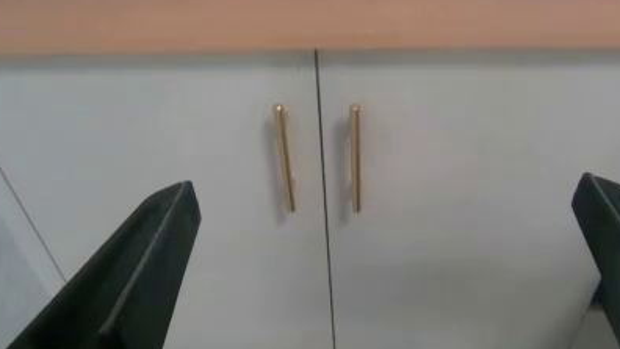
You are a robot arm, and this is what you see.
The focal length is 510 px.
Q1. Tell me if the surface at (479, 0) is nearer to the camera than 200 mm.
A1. No.

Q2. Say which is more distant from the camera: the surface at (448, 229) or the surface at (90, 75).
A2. The surface at (448, 229) is more distant.

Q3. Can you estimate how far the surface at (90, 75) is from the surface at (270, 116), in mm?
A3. ~195 mm

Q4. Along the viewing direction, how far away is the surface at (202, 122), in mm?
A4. 584 mm or so.

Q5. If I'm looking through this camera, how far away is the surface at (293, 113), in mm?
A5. Its depth is about 569 mm.

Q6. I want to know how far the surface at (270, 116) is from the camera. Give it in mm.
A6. The surface at (270, 116) sits about 573 mm away.

